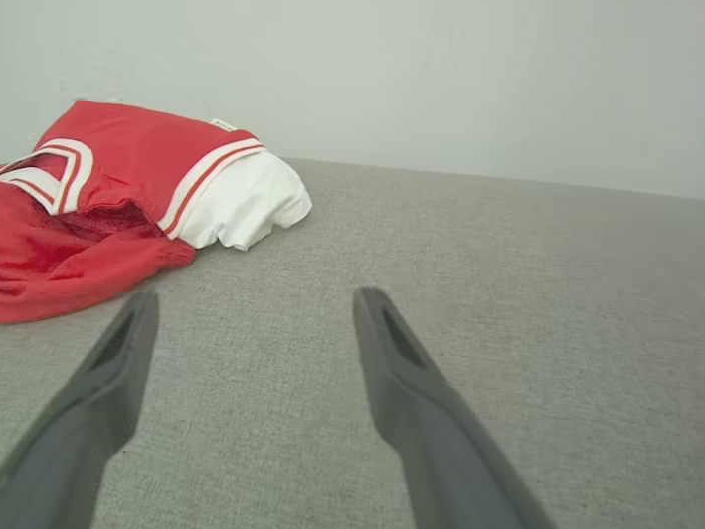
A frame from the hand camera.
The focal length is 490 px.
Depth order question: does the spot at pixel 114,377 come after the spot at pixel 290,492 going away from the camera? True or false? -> False
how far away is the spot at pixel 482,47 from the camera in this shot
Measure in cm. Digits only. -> 63.4
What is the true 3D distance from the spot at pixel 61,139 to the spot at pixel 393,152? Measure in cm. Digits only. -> 46.0
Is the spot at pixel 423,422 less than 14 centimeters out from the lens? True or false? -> True
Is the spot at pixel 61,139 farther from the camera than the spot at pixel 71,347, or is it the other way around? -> spot at pixel 61,139
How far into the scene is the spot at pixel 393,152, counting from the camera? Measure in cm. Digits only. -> 70.1
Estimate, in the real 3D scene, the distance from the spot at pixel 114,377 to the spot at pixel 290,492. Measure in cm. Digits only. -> 14.8
